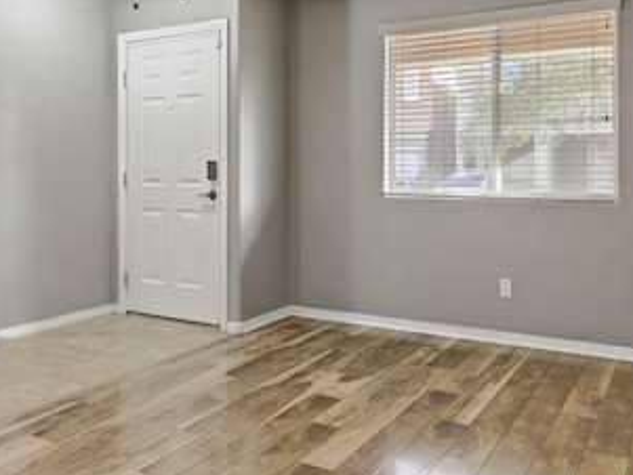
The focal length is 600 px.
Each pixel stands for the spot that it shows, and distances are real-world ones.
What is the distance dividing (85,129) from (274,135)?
1.52m

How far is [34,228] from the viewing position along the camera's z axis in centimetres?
464

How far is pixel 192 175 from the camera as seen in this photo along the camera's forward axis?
4682 mm

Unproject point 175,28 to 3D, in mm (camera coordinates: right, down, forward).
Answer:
(-1074, -1628, 4608)

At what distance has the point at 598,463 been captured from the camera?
2.47 metres

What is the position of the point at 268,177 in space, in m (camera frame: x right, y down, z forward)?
(-0.36, -0.48, 4.73)

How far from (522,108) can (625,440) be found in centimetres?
213

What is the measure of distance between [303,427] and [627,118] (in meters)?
2.63

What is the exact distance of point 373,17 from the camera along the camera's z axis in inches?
173

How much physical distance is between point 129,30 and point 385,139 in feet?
7.57

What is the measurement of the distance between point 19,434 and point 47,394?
50cm

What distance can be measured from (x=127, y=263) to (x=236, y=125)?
5.21 feet

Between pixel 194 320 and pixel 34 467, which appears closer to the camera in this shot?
pixel 34 467

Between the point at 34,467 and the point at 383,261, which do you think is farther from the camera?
the point at 383,261

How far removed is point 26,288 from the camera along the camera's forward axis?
4614 millimetres

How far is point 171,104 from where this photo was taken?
474cm

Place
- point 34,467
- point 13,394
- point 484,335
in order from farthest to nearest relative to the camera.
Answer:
point 484,335, point 13,394, point 34,467

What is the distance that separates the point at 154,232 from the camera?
496cm

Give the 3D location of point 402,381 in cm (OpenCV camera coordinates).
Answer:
(50, 79, 346)

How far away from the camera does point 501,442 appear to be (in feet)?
8.82

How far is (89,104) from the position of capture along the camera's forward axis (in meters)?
4.91

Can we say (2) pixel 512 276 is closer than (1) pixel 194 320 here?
Yes

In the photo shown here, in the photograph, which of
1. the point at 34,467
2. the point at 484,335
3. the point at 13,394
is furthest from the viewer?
the point at 484,335
